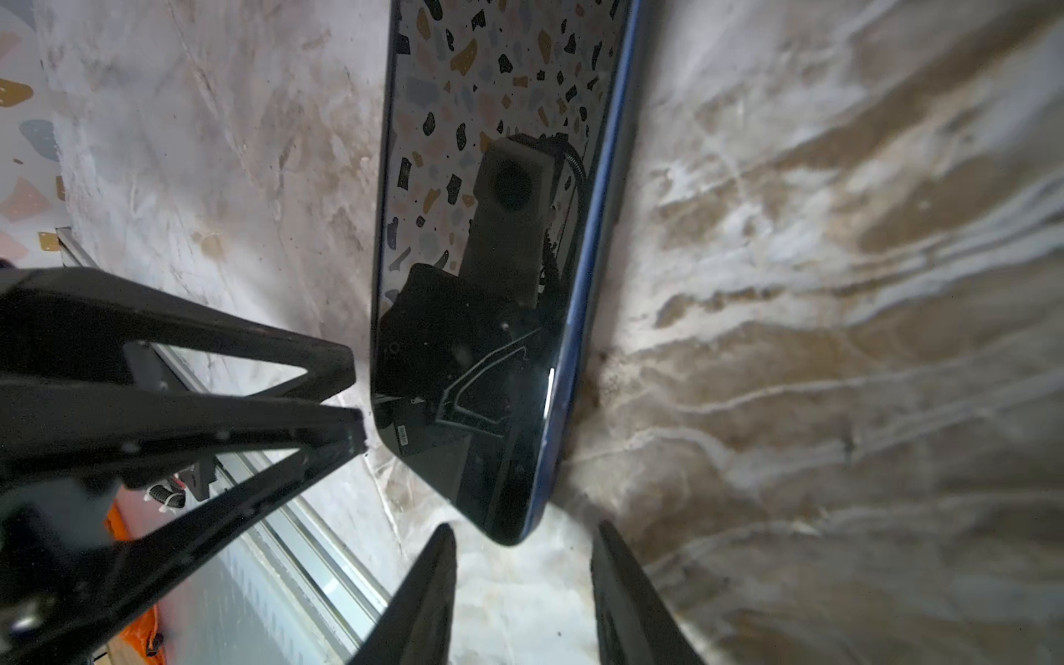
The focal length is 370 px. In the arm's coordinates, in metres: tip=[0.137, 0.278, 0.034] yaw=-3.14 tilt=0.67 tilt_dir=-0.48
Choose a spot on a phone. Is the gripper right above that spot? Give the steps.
Phone: at (511, 93)
Where the gripper would land: (536, 526)
Gap right in the picture ~ -0.007 m
Gap up in the picture ~ 0.101 m
Picture right, in the arm's axes = (cos(yaw), sin(yaw)) = (cos(-3.14), sin(-3.14)) = (-1.000, -0.002)
Picture up, in the arm's axes = (-sin(yaw), cos(yaw)) = (0.002, -1.000)
Move = gap right * picture right + gap up * picture up = -0.007 * (-1.000, -0.002) + 0.101 * (0.002, -1.000) = (0.007, -0.101) m
Goal = tip + move = (0.137, 0.278) + (0.007, -0.101) = (0.144, 0.177) m
Distance to move = sqrt(0.007**2 + (-0.101)**2) = 0.101 m
Lined up (within 0.02 m)? 0.101 >= 0.02, so no
